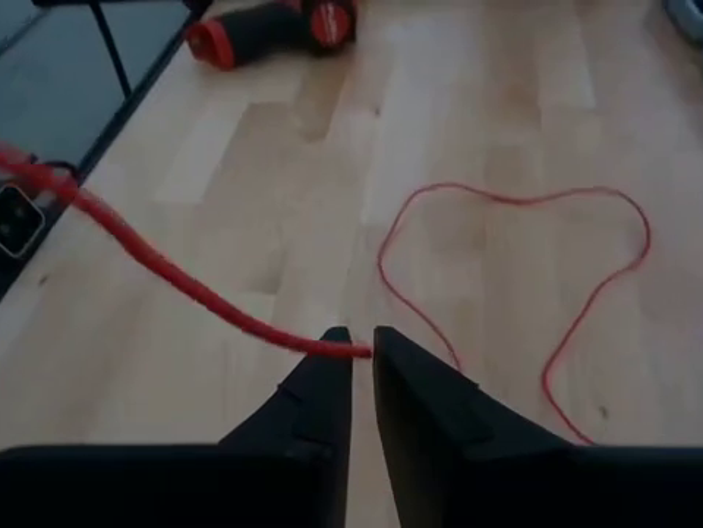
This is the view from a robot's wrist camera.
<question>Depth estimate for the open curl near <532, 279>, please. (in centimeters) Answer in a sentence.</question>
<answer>I'd estimate 30.0 centimetres.</answer>
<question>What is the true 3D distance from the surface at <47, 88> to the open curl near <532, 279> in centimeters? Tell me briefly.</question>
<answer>Somewhere around 232.9 centimetres.</answer>
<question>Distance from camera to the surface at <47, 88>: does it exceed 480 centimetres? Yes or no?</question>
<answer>No.</answer>
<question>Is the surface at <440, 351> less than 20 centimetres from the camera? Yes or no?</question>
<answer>No.</answer>
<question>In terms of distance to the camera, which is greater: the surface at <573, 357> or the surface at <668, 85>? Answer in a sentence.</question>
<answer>The surface at <668, 85> is more distant.</answer>
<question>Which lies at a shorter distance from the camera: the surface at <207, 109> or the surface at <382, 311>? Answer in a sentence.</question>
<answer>It looks like the surface at <382, 311> is nearer.</answer>
